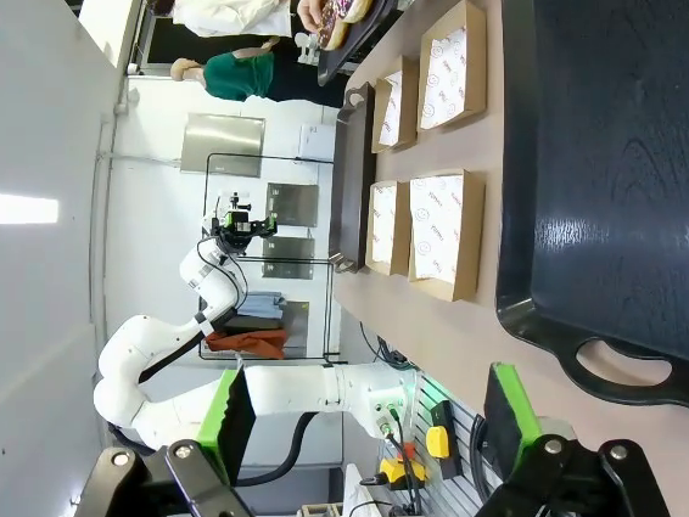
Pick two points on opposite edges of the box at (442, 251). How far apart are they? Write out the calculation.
Physical size ≈ 14.8 cm
Edges: (439, 299), (449, 170)
Size in the image = √((449 − 439)² + (299 − 170)²) = 129 px
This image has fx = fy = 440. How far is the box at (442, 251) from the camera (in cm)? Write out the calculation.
Distance = focal length × physical size ÷ size in the image = 440 × 14.8 ÷ 129 = 50.5 cm
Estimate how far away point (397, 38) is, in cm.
74.0
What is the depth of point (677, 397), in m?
0.190
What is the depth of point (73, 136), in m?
2.840
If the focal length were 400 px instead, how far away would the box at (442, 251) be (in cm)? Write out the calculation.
Distance = focal length × physical size ÷ size in the image = 400 × 14.8 ÷ 129 = 45.9 cm
